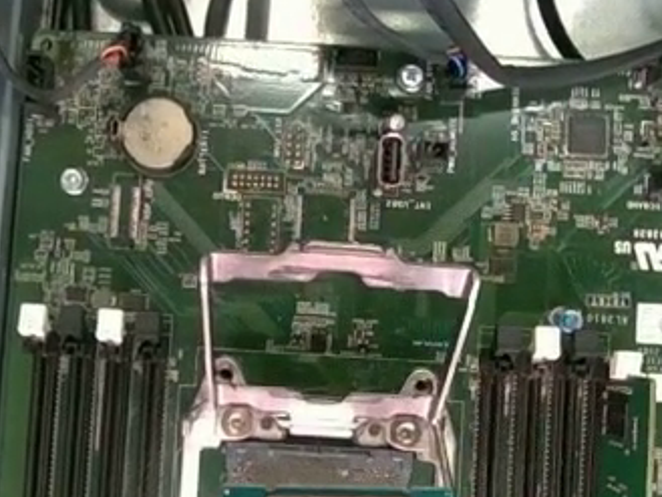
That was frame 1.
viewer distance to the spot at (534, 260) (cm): 23.0
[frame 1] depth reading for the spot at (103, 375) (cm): 21.7
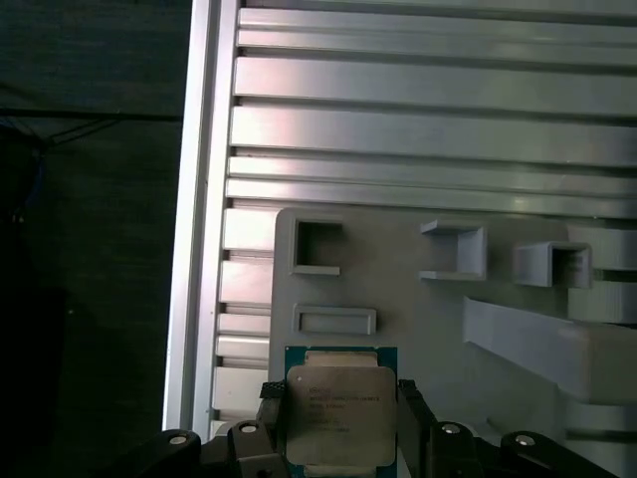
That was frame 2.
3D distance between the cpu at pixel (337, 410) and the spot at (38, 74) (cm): 147.0
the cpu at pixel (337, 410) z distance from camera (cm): 15.1
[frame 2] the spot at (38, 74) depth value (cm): 119.3
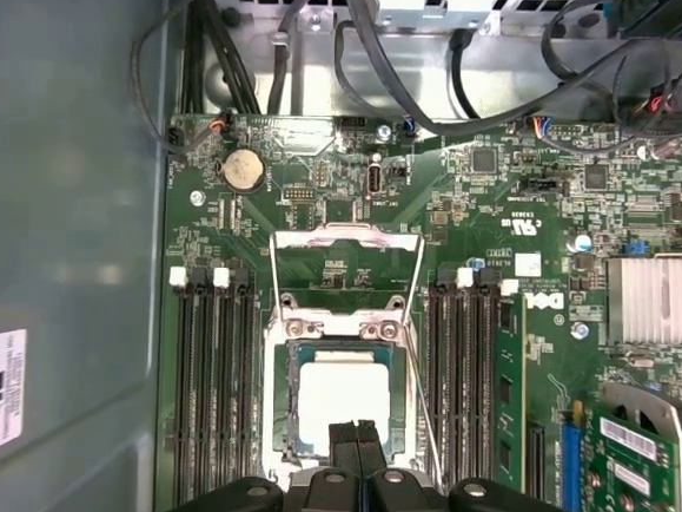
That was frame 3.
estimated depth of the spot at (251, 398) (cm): 22.9
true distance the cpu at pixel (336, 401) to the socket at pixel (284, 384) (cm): 2.7
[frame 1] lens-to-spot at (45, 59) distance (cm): 22.0
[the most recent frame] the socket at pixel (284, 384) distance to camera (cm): 22.9
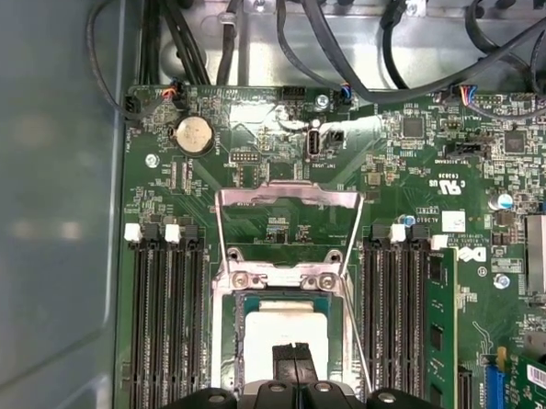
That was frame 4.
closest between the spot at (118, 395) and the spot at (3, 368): spot at (3, 368)
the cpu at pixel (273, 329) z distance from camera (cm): 18.8
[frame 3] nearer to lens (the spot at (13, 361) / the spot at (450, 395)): spot at (13, 361)
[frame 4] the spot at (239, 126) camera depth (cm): 20.6
